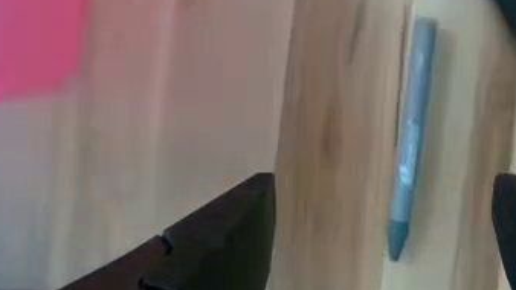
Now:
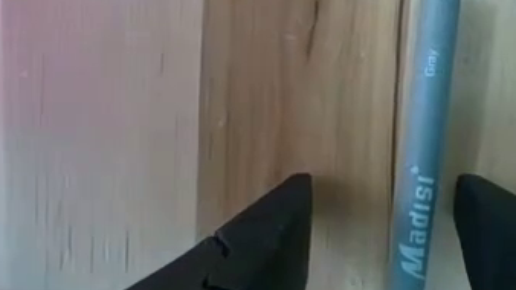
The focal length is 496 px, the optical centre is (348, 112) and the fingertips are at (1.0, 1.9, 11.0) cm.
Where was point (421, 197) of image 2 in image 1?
[412, 135]
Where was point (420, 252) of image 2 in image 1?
[412, 171]
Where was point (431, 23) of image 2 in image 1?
[421, 37]
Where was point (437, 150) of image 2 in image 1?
[423, 110]
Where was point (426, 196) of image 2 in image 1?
[415, 134]
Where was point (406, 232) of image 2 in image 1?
[404, 158]
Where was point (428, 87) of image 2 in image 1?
[419, 73]
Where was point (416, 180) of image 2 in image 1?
[410, 127]
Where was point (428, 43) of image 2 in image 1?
[419, 49]
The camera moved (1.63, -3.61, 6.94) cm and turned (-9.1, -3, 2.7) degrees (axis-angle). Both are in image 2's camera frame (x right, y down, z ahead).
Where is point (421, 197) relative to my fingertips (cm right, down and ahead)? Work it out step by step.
In image 1: (412, 135)
Lens distortion: small
Corrected for the turn = (412, 135) rotated by (9.1, 3, -2.7) degrees = (438, 52)
Parallax in y = 52 - 197 = -145 px
Pixels from centre = 52 - 112 = -60 px
Depth = (focal length · move down - pixels from centre · move ahead) / parallax = (496 · (-3.61) - (-60) · 6.94) / (-145) = (-1790.56 - (-416.4)) / (-145) = -1374.16 / (-145) = 9.5 cm
Right of the camera = (x - centre x) · depth / focal length = (421 - 348) · 9.5 / 496 = 1.4 cm
Down from the camera = (y - centre y) · depth / focal length = (197 - 112) · 9.5 / 496 = 1.6 cm
From the fingertips = (right, down, depth) - fingertips = (1.4, 1.6, 9.5) - (1.0, 1.9, 11.0) = (0.4, -0.3, -1.5) cm
Between the fingers? yes
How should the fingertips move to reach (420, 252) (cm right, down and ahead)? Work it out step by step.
In image 1: (412, 171)
Lens distortion: small
Corrected for the turn = (412, 171) rotated by (9.1, 3, -2.7) degrees = (439, 88)
Parallax in y = 88 - 252 = -164 px
Pixels from centre = 88 - 112 = -24 px
Depth = (focal length · move down - pixels from centre · move ahead) / parallax = (496 · (-3.61) - (-24) · 6.94) / (-164) = (-1790.56 - (-166.56)) / (-164) = -1624 / (-164) = 9.9 cm
Right of the camera = (x - centre x) · depth / focal length = (420 - 348) · 9.9 / 496 = 1.4 cm
Down from the camera = (y - centre y) · depth / focal length = (252 - 112) · 9.9 / 496 = 2.8 cm
From the fingertips = (right, down, depth) - fingertips = (1.4, 2.8, 9.9) - (1.0, 1.9, 11.0) = (0.4, 0.9, -1.1) cm
Between the fingers? yes
